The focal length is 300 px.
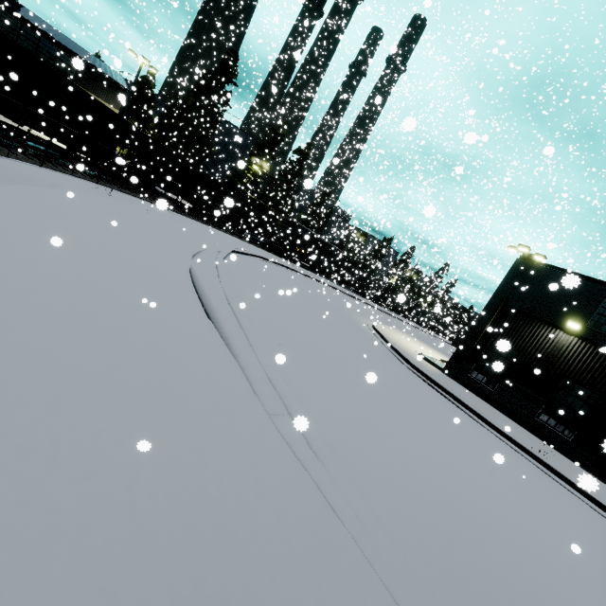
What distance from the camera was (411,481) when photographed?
5367 mm

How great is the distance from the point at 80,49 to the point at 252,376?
146 feet

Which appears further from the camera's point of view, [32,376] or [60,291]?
[60,291]

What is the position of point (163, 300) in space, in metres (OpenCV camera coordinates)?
(-2.93, -0.05, 6.36)

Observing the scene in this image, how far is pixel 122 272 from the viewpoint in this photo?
21.7 feet

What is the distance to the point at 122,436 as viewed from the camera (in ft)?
9.41

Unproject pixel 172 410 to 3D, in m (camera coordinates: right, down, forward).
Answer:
(-1.51, 1.25, 3.52)

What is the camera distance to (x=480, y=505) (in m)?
5.91

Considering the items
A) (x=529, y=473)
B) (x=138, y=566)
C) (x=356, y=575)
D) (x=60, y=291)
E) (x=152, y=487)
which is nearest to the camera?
(x=138, y=566)

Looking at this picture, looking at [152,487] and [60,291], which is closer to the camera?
[152,487]

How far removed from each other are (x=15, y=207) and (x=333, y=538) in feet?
29.7

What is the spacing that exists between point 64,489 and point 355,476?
12.4ft

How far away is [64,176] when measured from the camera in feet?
47.7

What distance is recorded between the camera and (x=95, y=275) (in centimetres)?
579

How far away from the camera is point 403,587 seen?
2.90 m

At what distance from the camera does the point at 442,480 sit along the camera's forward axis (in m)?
6.04

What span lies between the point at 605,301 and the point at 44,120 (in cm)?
3178

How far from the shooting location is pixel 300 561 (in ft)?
8.66

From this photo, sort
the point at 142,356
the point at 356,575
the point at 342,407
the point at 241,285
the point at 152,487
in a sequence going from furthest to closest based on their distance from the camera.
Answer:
the point at 241,285 → the point at 342,407 → the point at 142,356 → the point at 356,575 → the point at 152,487

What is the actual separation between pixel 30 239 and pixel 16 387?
4440mm

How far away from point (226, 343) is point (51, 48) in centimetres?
3683

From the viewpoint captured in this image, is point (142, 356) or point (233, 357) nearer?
point (142, 356)

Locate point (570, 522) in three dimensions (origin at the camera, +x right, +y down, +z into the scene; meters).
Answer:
(6.66, 5.45, 7.54)
